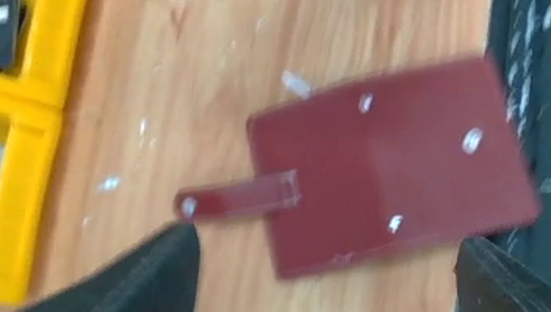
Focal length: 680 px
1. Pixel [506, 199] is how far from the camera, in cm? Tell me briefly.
Looking through the camera, pixel [506, 199] is about 37.2 centimetres away.
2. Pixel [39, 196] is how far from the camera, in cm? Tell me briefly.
Looking through the camera, pixel [39, 196] is about 42.0 centimetres away.
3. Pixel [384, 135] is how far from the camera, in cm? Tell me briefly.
Looking through the camera, pixel [384, 135] is about 39.4 centimetres away.
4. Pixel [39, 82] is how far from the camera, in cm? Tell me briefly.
Looking through the camera, pixel [39, 82] is about 42.2 centimetres away.
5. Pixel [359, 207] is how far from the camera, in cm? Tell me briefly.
Looking through the camera, pixel [359, 207] is about 39.0 centimetres away.
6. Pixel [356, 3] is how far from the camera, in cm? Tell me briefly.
Looking through the camera, pixel [356, 3] is about 43.3 centimetres away.
